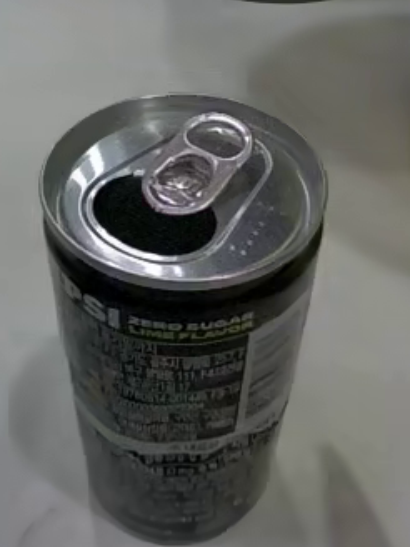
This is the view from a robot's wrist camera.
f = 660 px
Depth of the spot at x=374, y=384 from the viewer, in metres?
~0.217 metres
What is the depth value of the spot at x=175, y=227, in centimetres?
~11.2 centimetres
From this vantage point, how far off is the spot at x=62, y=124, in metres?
~0.300 metres
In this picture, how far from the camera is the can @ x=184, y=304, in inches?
~4.2 inches
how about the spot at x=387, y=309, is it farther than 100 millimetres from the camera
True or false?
True
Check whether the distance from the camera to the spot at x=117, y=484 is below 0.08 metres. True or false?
False
